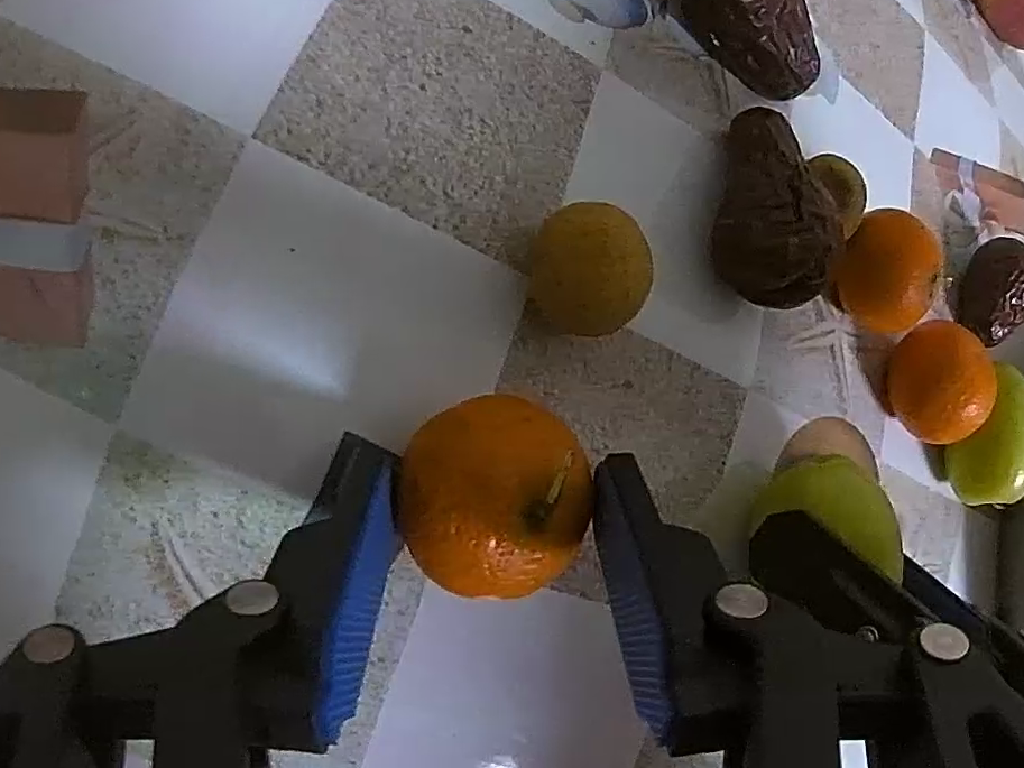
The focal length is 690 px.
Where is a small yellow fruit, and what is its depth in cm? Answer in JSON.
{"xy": [591, 255], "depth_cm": 13.1}
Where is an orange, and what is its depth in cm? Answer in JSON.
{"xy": [498, 492], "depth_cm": 10.3}
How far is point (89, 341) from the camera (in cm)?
11.0
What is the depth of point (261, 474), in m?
0.119
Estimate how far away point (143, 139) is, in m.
0.120
